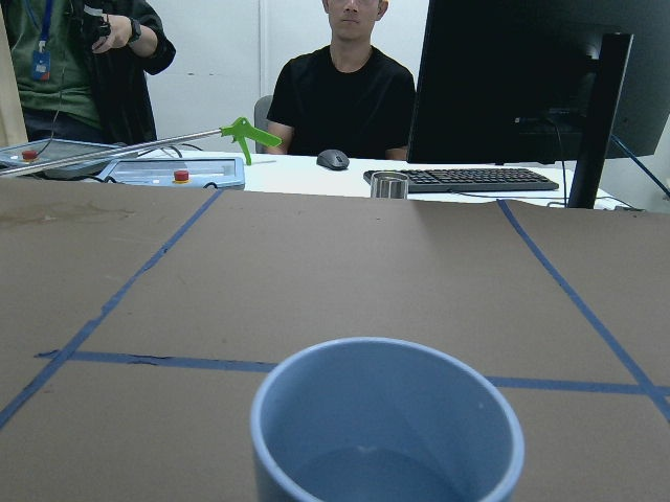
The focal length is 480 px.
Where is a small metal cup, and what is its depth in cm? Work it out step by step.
Location: (389, 185)
Edges: (369, 184), (408, 185)
Size in the image = sqrt((408 - 369)^2 + (185 - 184)^2) = 39 px
Physical size: about 5.8 cm
Distance from the camera = focal length * physical size / size in the image = 480 * 5.8 / 39 = 71.4 cm
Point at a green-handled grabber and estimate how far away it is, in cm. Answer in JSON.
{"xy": [245, 135], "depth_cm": 122.9}
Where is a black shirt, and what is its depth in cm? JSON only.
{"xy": [352, 98], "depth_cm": 150.1}
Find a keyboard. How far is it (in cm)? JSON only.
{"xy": [482, 179], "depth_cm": 115.4}
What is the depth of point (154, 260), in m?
0.478
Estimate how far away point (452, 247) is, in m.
0.543
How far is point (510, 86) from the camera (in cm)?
73.7
